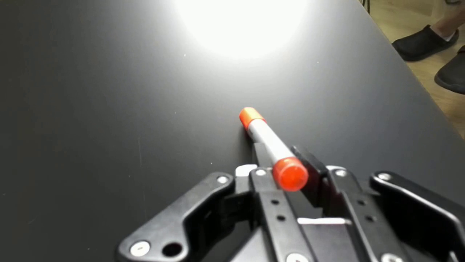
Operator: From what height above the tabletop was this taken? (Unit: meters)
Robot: Around 0.248 metres
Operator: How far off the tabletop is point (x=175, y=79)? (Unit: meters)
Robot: Around 0.000 metres
